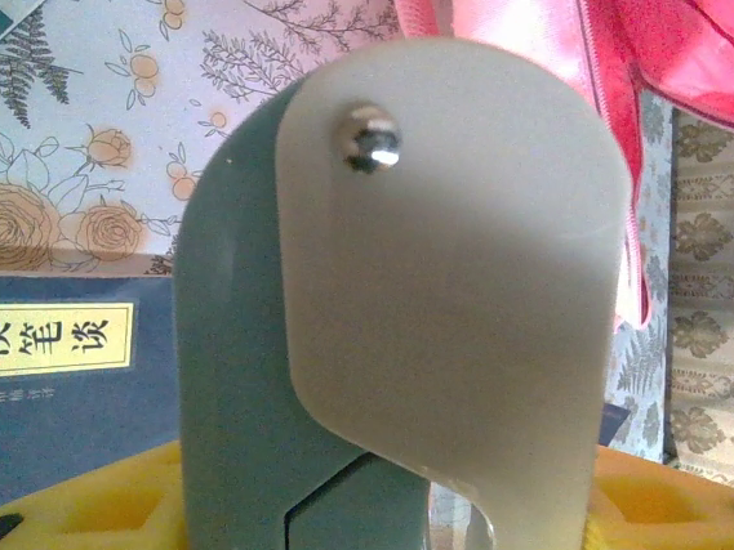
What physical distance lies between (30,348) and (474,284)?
0.711 feet

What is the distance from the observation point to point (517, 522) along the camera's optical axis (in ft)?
0.203

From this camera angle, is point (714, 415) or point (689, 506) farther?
point (714, 415)

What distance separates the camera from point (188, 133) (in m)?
0.258

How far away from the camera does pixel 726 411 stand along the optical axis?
0.695 meters

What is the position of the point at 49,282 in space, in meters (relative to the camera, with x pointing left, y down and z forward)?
(0.133, 0.003, 0.209)

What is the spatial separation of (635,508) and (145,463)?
7.3 centimetres

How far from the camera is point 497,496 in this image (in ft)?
0.199

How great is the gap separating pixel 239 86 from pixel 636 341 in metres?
0.576

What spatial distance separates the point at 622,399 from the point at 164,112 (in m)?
0.595

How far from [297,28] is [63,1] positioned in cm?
12.4

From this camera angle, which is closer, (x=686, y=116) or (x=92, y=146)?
(x=92, y=146)

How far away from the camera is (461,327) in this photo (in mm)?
57

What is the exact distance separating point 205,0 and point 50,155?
11.4 cm

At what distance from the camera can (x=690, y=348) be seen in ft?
2.384

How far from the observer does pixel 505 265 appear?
56 millimetres

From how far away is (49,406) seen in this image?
8.43 inches

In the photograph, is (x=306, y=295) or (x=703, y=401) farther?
(x=703, y=401)

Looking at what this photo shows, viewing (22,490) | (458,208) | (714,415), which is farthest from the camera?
(714,415)

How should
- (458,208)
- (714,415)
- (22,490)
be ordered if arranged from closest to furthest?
(458,208) < (22,490) < (714,415)

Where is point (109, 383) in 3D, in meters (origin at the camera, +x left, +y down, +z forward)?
(0.118, 0.050, 0.229)

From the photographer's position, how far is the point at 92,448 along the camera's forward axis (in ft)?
0.741

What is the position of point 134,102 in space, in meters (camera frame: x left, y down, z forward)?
(0.112, -0.084, 0.240)
